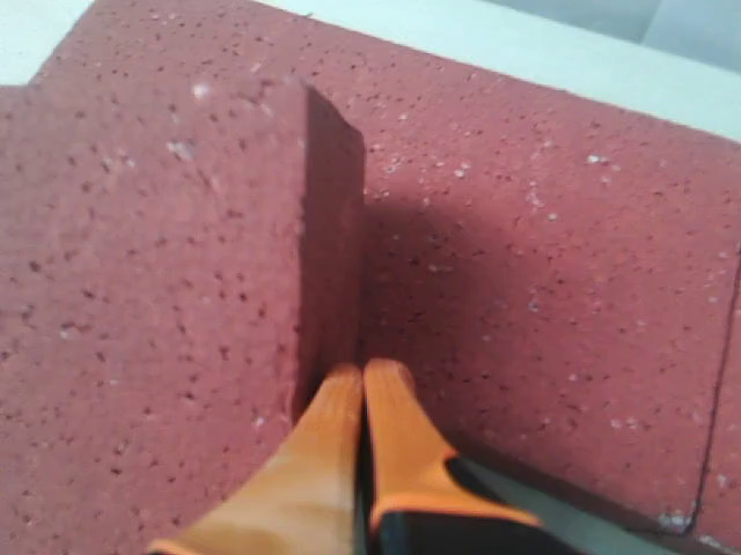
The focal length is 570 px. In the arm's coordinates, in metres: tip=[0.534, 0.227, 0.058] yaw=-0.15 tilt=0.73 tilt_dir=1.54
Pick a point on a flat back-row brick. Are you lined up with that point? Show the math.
Flat back-row brick: at (544, 256)
Where the gripper would land if lowered vertically: (377, 419)
Gap right in the image ≈ 0.049 m
Gap up in the image ≈ 0.047 m
Image right, in the arm's axes = (cos(yaw), sin(yaw)) = (cos(-0.15), sin(-0.15)) = (0.989, -0.149)
Image up, in the arm's axes = (-sin(yaw), cos(yaw)) = (0.149, 0.989)
Move = gap right * image right + gap up * image up = 0.049 * (0.989, -0.149) + 0.047 * (0.149, 0.989) = (0.055, 0.039) m
Target = tip + move = (0.534, 0.227) + (0.055, 0.039) = (0.589, 0.266) m
Length of the move = sqrt(0.055^2 + 0.039^2) = 0.067 m
Lined up (within 0.02 m)? 0.067 >= 0.02, so no
